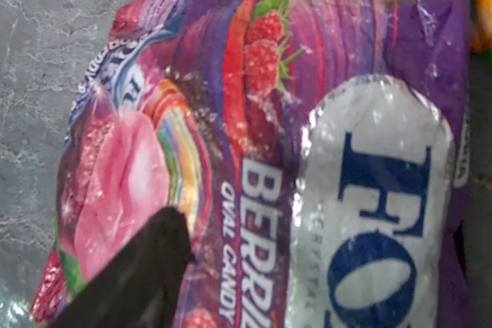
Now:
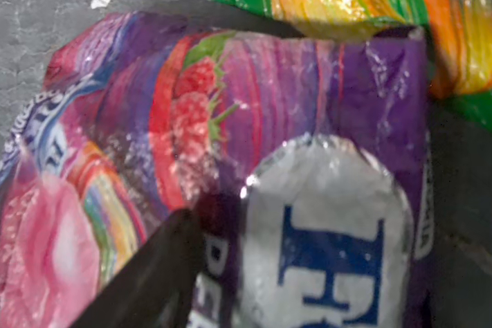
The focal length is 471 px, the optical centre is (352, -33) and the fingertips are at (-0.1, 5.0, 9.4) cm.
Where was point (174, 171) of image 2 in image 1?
[244, 105]
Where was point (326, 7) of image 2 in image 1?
out of view
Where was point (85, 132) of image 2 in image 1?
[162, 71]
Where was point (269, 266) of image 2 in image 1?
[330, 184]
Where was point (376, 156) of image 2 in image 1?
[424, 94]
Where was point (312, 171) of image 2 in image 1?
[369, 105]
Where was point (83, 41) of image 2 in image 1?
out of view
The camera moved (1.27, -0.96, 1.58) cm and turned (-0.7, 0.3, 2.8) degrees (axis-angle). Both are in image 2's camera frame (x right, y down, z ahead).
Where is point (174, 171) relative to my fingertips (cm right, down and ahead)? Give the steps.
Match in image 1: (244, 105)
Lens distortion: small
Corrected for the turn = (244, 105) rotated by (0.7, -0.3, -2.8) degrees = (249, 104)
Parallax in x = 249 - 174 = 75 px
Pixels from centre = 249 - 352 = -103 px
Depth = (focal length * move right - pixels from centre * move ahead) / parallax = (471 * 1.27 - (-103) * 1.58) / 75 = (598.17 - (-162.74)) / 75 = 760.91 / 75 = 10.1 cm
Right of the camera ~ -3.8 cm
Down from the camera ~ 4.1 cm
Offset = (right, down, depth) - fingertips = (-3.8, 4.1, 10.1) - (-0.1, 5.0, 9.4) = (-3.7, -0.9, 0.7) cm
Between the fingers? maybe
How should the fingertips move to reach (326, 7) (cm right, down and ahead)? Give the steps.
Match in image 1: out of view, so can't triangulate
Depth ~ 10.7 cm
Right of the camera = (x - centre x) * depth / focal length = (326 - 352) * 10.7 / 471 = -0.6 cm
Down from the camera = (y - centre y) * depth / focal length = (7 - (-33)) * 10.7 / 471 = 0.9 cm
Offset = (right, down, depth) - fingertips = (-0.6, 0.9, 10.7) - (-0.1, 5.0, 9.4) = (-0.5, -4.1, 1.3) cm
Between the fingers? no
